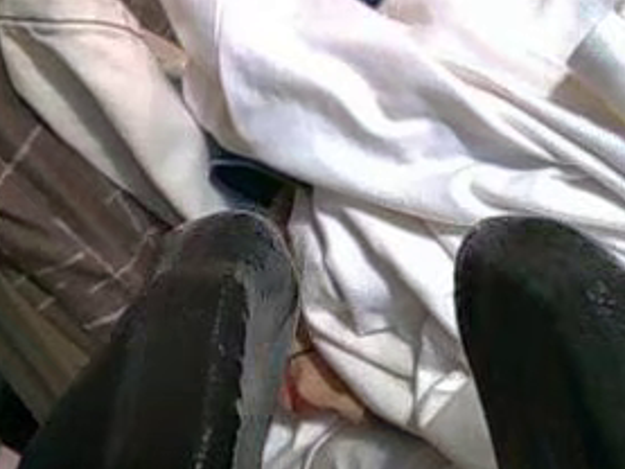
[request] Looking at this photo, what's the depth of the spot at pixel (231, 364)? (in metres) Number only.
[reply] 0.070
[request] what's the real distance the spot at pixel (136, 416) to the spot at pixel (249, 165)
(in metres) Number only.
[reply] 0.268
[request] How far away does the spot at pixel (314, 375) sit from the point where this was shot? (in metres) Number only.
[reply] 0.328
